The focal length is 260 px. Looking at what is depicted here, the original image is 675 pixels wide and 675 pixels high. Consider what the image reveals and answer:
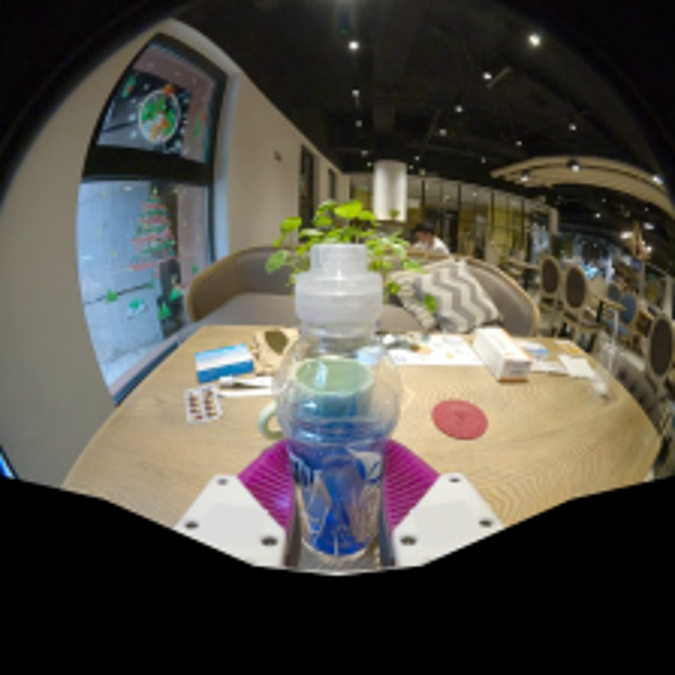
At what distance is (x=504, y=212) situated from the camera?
520.9cm

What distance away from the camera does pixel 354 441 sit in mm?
91

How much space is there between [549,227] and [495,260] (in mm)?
3491

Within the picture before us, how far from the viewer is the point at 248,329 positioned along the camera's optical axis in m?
0.63

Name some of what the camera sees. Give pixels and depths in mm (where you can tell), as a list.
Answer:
- small dark box (227,366): 427 mm
- potted plant (357,230)
- round wooden table (182,423): 314 mm
- clear plastic water bottle (335,408)

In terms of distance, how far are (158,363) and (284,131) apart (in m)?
2.85

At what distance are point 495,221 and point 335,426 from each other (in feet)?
23.70

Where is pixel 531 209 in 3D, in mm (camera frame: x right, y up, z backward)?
(5216, 3427, -4976)

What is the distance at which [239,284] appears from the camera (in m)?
1.51

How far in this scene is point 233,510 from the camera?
0.233 ft

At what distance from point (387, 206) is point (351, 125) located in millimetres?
1870

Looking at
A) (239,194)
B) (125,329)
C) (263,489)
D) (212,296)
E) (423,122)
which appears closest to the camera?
(263,489)

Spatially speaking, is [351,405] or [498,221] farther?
[498,221]

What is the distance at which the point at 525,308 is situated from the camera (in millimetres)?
1103

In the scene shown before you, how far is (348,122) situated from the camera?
3514mm

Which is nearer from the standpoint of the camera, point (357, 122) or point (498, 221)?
point (357, 122)

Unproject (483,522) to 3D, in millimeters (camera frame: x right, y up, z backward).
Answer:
(49, -63, -60)

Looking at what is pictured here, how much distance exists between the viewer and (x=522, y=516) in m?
0.17
